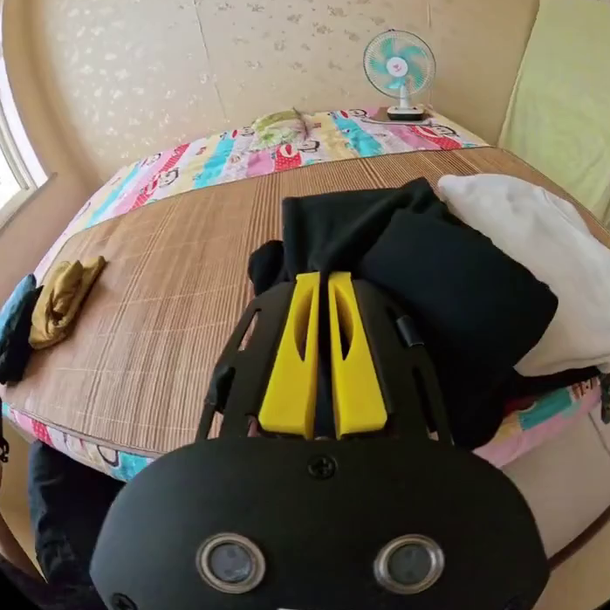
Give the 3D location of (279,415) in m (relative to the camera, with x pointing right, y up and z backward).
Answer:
(-0.007, -0.031, -0.064)

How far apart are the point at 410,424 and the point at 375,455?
1.6cm

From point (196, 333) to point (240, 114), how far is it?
124.8 centimetres

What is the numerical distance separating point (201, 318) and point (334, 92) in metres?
1.275

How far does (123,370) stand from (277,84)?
134.9 cm

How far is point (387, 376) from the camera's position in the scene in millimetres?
71

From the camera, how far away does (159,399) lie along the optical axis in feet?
1.041

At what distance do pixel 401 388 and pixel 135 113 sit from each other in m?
1.738

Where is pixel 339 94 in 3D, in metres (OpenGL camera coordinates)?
(0.166, 1.077, -0.952)

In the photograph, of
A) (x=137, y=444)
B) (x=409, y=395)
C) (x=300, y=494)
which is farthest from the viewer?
(x=137, y=444)

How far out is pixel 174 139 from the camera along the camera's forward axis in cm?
109.7

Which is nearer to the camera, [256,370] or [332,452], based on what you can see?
[332,452]

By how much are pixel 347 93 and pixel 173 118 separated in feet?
3.203

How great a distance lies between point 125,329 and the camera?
16.03 inches

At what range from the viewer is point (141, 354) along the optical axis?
36.8 cm

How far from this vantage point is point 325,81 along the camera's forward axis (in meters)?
0.896

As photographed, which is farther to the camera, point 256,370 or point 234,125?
point 234,125

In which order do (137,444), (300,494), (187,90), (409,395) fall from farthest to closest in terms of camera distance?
(187,90) → (137,444) → (409,395) → (300,494)

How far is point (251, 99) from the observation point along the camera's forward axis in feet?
3.176

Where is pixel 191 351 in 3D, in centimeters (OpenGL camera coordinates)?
(-17.8, -7.5, -35.9)

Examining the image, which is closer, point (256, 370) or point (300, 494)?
point (300, 494)

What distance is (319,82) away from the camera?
2.957ft

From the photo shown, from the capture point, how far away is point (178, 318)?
15.84 inches
